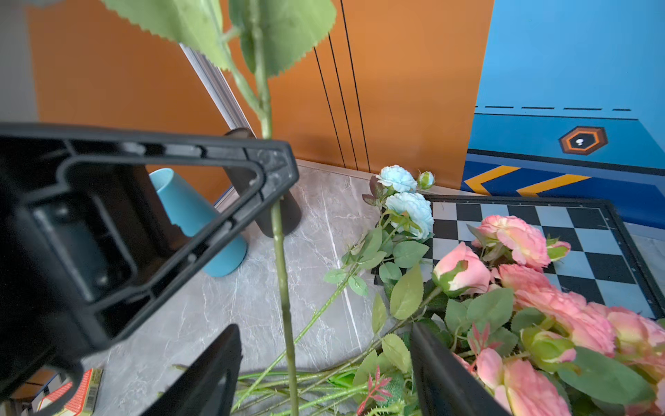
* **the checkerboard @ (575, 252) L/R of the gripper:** right
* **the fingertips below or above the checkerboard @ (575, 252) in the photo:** below
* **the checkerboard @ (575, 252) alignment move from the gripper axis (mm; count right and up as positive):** [326, -102]
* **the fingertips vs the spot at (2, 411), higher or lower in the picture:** higher
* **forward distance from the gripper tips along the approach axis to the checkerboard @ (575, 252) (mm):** 185
